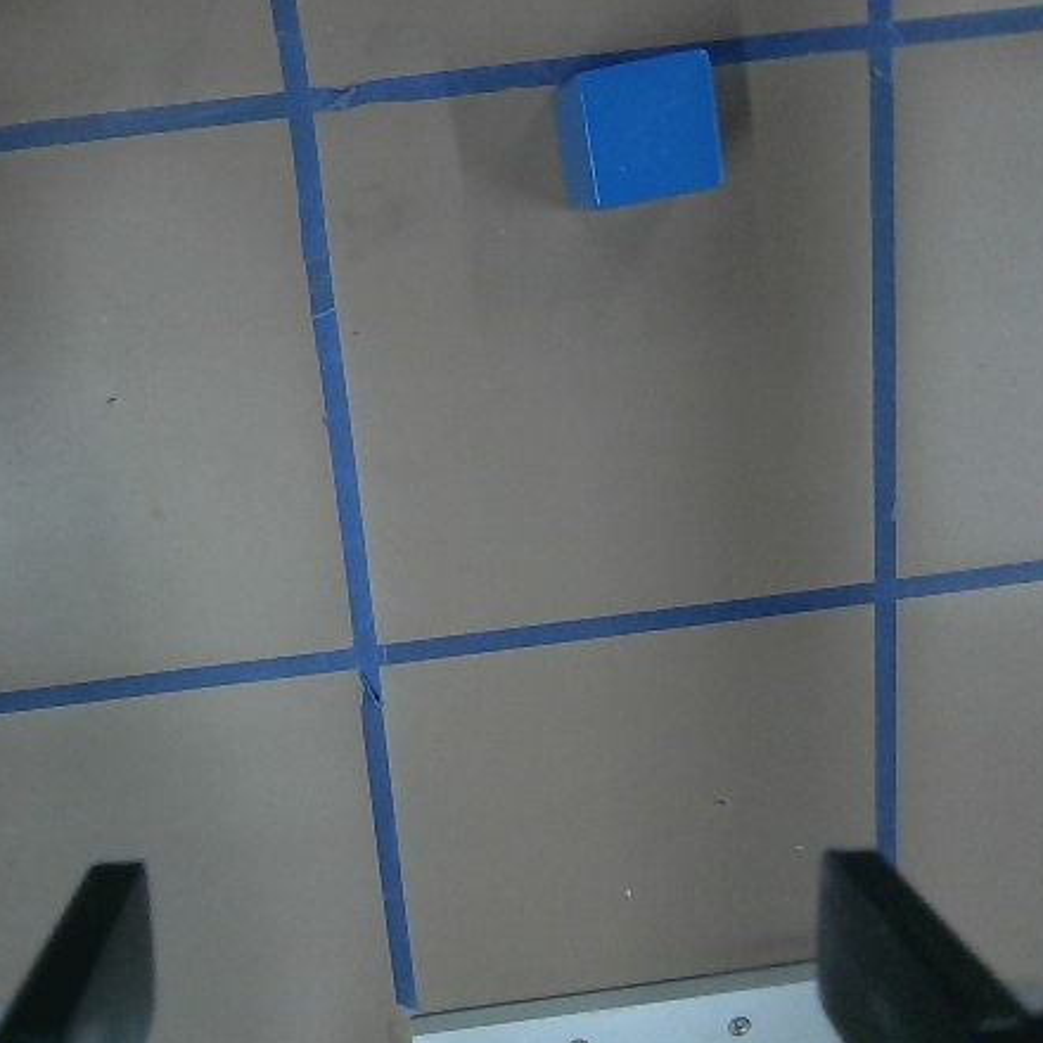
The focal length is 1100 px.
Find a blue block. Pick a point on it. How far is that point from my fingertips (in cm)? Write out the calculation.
Where the fingertips would meet: pixel (477, 880), depth: about 16.0 cm
Blue block: pixel (641, 141), depth: about 40.4 cm
Ahead = object depth - fingertip depth = 40.4 - 16.0 = 24.4 cm
Right of the fingertips: about 7.8 cm
Down from the fingertips: about -18.3 cm
Distance = sqrt(ahead^2 + right^2 + down^2) = sqrt(24.4^2 + 7.8^2 + (-18.3)^2) = 31.5 cm
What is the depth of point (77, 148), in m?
0.442
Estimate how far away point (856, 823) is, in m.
0.531
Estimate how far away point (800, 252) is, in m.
0.466
